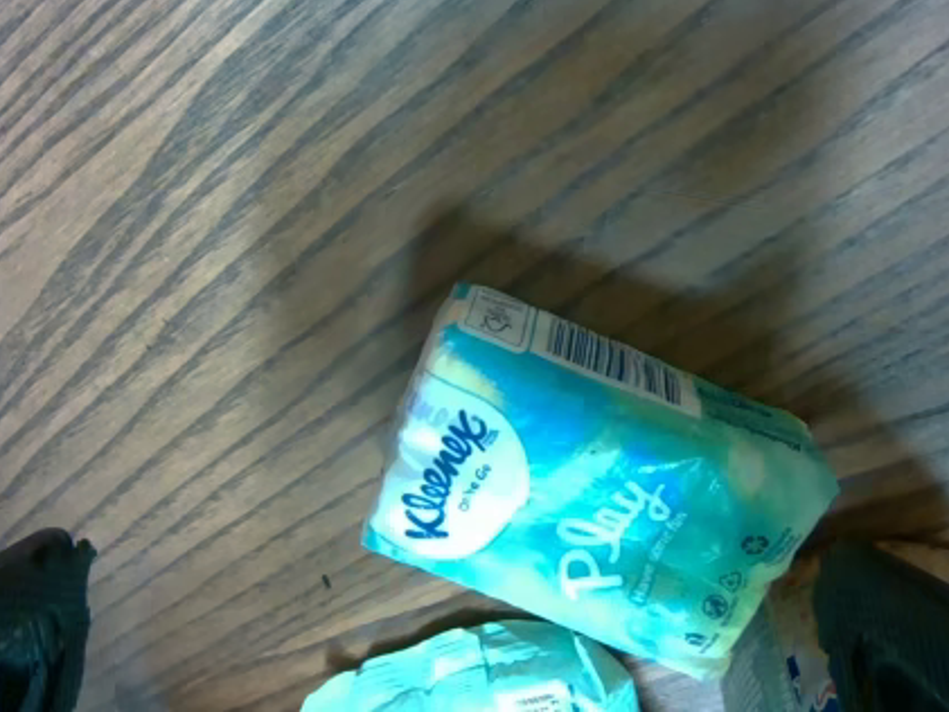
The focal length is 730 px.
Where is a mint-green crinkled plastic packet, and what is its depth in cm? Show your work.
Position in the image: (607, 494)
Edge pixels: (403, 408), (788, 562)
Apparent size = √((788 - 403)² + (562 - 408)²) = 415 px
Real size ≈ 7.4 cm
Depth = focal length × real size / apparent size = 730 × 7.4 / 415 = 13.0 cm
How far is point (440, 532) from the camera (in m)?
0.136
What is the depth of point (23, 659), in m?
0.082
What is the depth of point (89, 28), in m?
0.138
